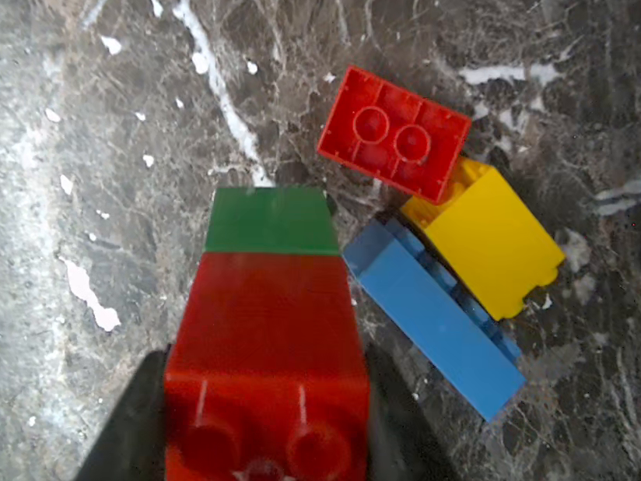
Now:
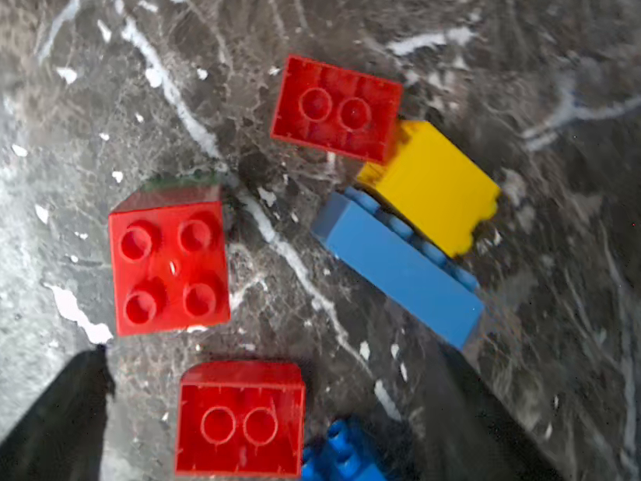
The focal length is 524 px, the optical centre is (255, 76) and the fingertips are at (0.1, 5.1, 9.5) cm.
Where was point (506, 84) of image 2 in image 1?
[587, 136]
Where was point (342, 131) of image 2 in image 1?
[395, 158]
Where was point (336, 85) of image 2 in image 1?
[396, 107]
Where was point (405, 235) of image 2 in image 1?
[448, 286]
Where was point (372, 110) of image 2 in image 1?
[432, 141]
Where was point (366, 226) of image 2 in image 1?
[407, 268]
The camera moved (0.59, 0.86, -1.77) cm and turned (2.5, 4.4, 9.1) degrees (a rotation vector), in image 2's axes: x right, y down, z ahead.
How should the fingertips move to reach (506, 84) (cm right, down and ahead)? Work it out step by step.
Match in image 1: (587, 136)
Lens distortion: small
Without the rotation = (587, 136) rotated by (-2.5, -4.4, -9.1) degrees = (541, 108)
Shift in x = 541 - 506 = 35 px
Pixels from centre = 541 - 255 = 286 px
Depth = (focal length * move right - pixels from centre * move ahead) / shift = (524 * 0.59 - 286 * (-1.77)) / 35 = (309.16 - (-506.22)) / 35 = 815.38 / 35 = 23.3 cm
Right of the camera = (x - centre x) * depth / focal length = (506 - 255) * 23.3 / 524 = 11.2 cm
Down from the camera = (y - centre y) * depth / focal length = (84 - 76) * 23.3 / 524 = 0.4 cm
From the fingertips = (right, down, depth) - fingertips = (11.2, 0.4, 23.3) - (0.1, 5.1, 9.5) = (11.1, -4.7, 13.8) cm
Between the fingers? no
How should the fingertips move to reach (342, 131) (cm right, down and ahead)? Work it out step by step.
Match in image 1: (395, 158)
Lens distortion: small
Without the rotation = (395, 158) rotated by (-2.5, -4.4, -9.1) degrees = (366, 160)
Shift in y = 160 - 131 = 29 px
Pixels from centre = 160 - 76 = 84 px
Depth = (focal length * move down - pixels from centre * move ahead) / shift = (524 * 0.86 - 84 * (-1.77)) / 29 = (450.64 - (-148.68)) / 29 = 599.32 / 29 = 20.7 cm
Right of the camera: about 3.4 cm
Down from the camera: about 2.0 cm
From the fingertips = (right, down, depth) - fingertips = (3.4, 2.0, 20.7) - (0.1, 5.1, 9.5) = (3.3, -3.1, 11.2) cm
Between the fingers? no
